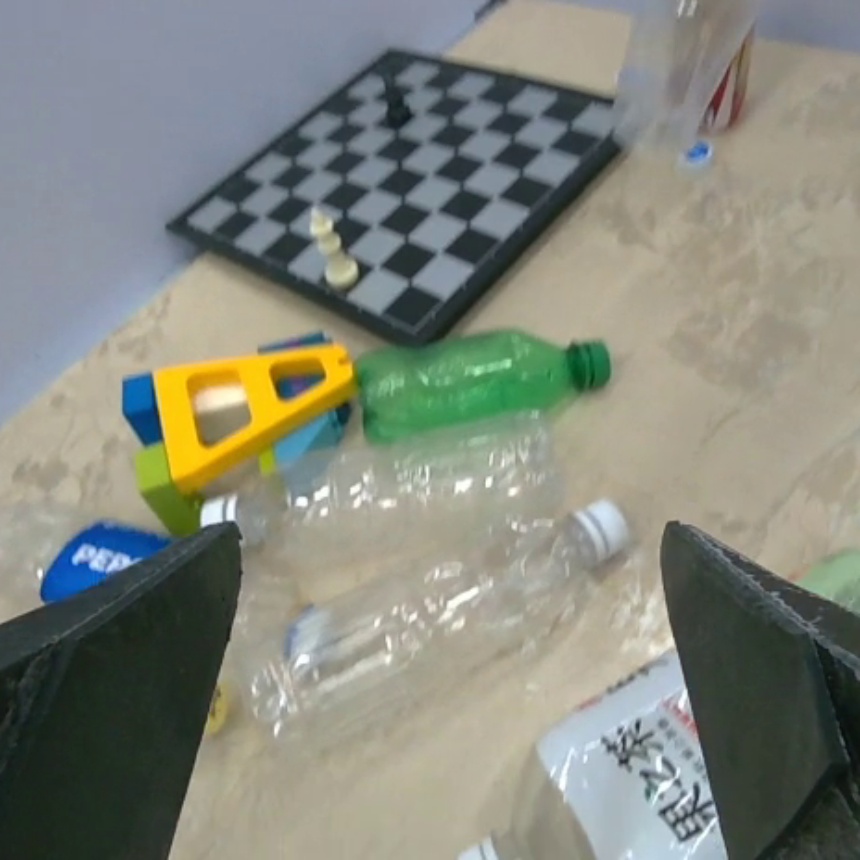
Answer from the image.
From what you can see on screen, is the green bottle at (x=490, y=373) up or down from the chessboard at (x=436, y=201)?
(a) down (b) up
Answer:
(a)
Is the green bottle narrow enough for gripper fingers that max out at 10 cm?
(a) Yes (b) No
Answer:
(a)
